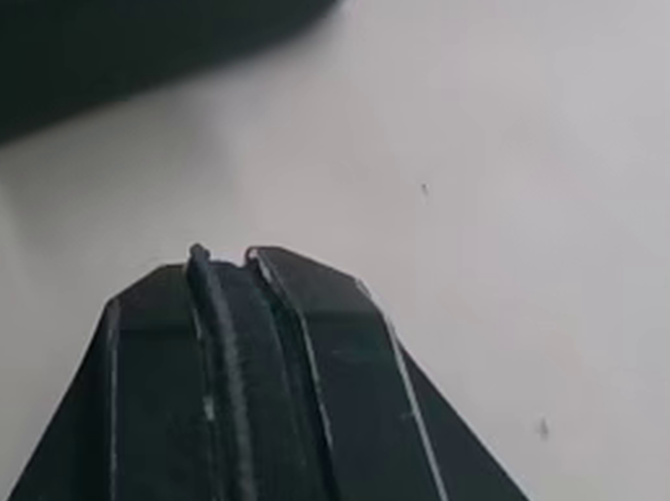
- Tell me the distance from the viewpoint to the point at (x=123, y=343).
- 6.8 centimetres
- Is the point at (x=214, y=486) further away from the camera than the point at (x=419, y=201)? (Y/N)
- N
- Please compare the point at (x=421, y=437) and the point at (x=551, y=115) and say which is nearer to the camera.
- the point at (x=421, y=437)
